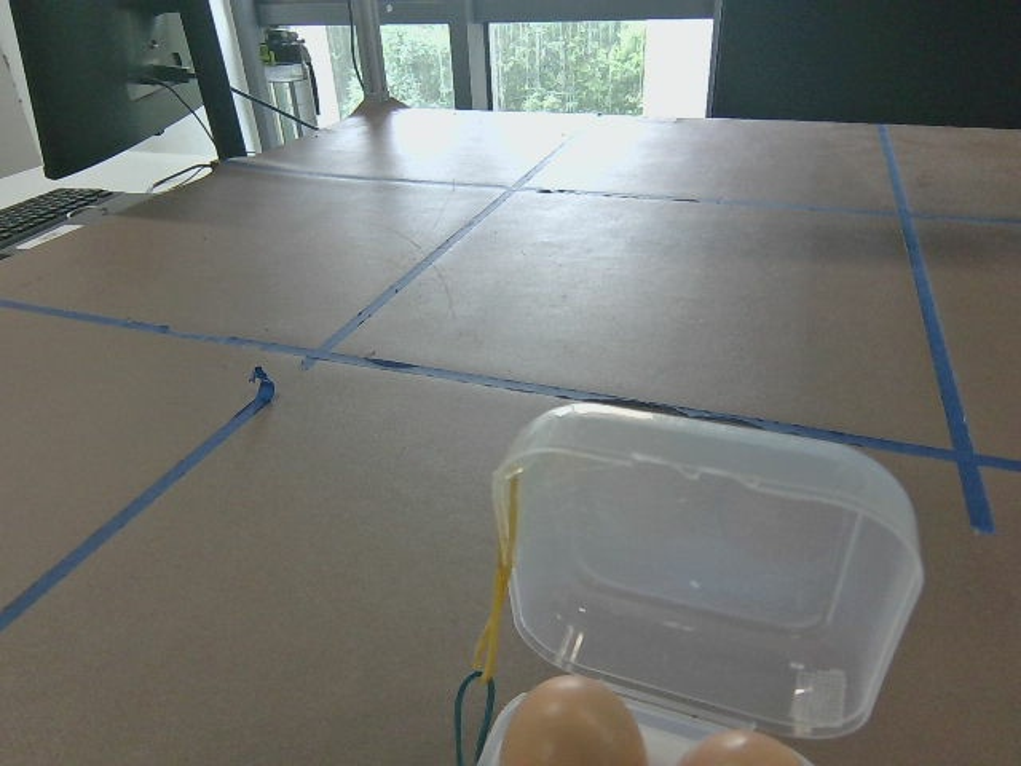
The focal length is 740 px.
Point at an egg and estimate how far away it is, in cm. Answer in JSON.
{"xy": [568, 722], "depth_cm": 20.4}
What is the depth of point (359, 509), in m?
0.376
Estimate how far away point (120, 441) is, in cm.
43.7
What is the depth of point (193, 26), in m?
0.987
